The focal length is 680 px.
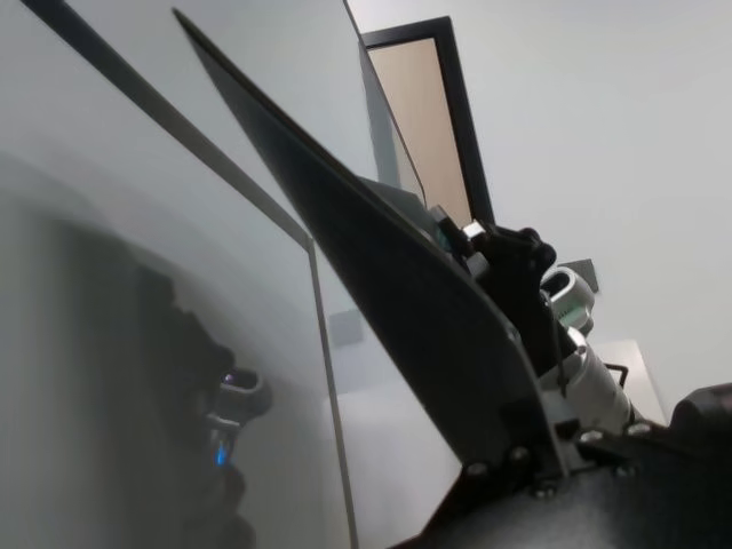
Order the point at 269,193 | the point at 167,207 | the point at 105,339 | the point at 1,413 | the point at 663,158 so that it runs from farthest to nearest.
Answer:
1. the point at 663,158
2. the point at 269,193
3. the point at 167,207
4. the point at 105,339
5. the point at 1,413

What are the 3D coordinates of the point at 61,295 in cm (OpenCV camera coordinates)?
(-8.5, 0.2, 18.9)

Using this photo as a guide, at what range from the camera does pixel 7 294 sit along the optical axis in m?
0.170

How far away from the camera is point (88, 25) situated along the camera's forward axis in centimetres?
23.2

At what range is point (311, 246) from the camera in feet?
1.522

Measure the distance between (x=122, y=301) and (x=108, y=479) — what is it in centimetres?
5.6

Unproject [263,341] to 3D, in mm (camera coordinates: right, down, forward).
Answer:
(-54, 26, 336)

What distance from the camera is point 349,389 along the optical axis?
1.587ft

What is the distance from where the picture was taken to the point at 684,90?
1.780m

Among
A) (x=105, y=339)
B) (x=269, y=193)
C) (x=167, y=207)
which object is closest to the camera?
(x=105, y=339)

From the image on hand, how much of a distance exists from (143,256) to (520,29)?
6.047 ft

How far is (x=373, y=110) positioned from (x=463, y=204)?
827 mm

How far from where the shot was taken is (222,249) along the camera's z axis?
1.009 feet

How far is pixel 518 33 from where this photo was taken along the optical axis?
1.877m

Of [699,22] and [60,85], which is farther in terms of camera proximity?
[699,22]

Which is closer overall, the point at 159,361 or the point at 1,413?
the point at 1,413

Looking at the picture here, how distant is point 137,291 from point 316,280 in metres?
0.231

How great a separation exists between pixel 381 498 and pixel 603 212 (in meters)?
1.389

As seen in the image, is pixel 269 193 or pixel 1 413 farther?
pixel 269 193

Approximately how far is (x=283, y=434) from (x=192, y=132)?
0.148 meters

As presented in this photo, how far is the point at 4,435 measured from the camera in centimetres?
16.0

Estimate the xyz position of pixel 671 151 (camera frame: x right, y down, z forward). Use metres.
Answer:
(0.748, -0.342, 1.748)

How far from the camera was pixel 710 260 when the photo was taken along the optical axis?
1.671m
